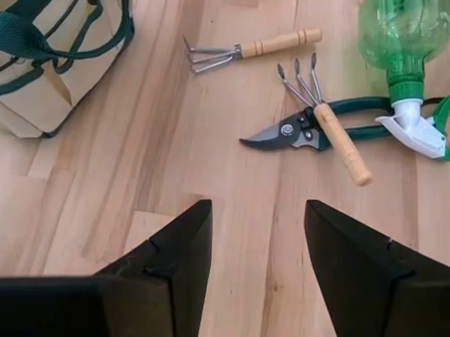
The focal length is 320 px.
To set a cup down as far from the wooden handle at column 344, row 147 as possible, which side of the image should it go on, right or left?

left

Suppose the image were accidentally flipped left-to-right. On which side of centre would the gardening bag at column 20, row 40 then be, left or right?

right

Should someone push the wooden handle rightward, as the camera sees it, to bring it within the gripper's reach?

no

